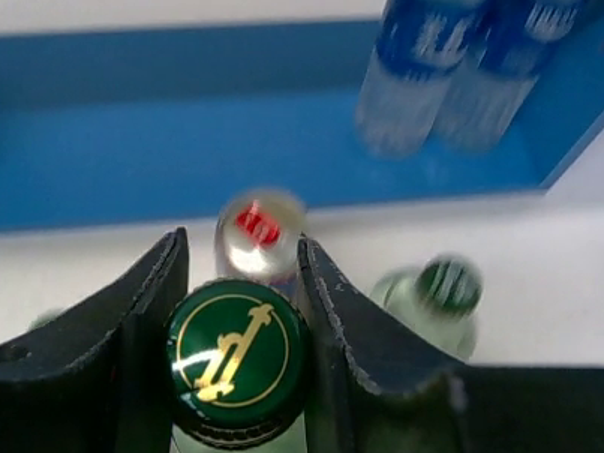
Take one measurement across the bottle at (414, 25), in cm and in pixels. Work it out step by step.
Actual size ≈ 5.7 cm
Edge pixels: (383, 14), (468, 44)
Size in pixels = √((468 - 383)² + (44 - 14)²) = 90 px
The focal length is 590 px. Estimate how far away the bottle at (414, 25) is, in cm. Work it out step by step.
Depth = focal length × actual size / size in pixels = 590 × 5.7 / 90 = 37.4 cm
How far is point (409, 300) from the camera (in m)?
0.277
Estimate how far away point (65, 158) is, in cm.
46.4
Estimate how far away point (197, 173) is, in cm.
46.5
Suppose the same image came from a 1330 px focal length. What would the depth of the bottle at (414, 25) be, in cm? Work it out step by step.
Depth = focal length × actual size / size in pixels = 1330 × 5.7 / 90 = 84.2 cm
